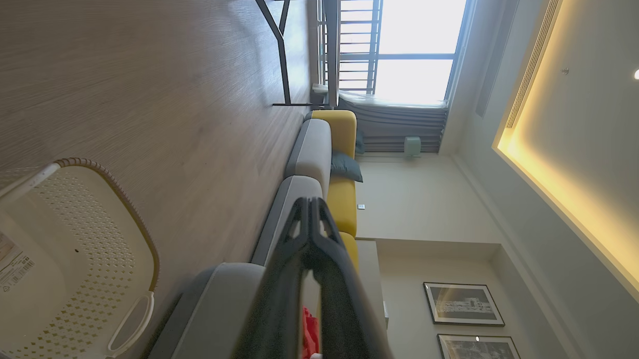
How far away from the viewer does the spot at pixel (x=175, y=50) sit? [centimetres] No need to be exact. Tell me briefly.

The spot at pixel (x=175, y=50) appears at a camera distance of 73 cm.

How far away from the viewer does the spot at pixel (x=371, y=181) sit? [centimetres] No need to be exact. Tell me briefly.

From the lens, the spot at pixel (x=371, y=181) is about 345 cm away.

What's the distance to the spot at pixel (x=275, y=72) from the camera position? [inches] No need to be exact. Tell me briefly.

The distance from the camera to the spot at pixel (x=275, y=72) is 70 in.

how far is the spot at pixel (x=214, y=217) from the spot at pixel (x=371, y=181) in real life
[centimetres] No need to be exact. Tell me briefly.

Straight-line distance, the spot at pixel (x=371, y=181) to the spot at pixel (x=214, y=217): 270 cm.

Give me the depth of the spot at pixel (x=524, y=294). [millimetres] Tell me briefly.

The depth of the spot at pixel (x=524, y=294) is 2262 mm.

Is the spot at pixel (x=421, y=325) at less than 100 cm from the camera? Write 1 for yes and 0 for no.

0

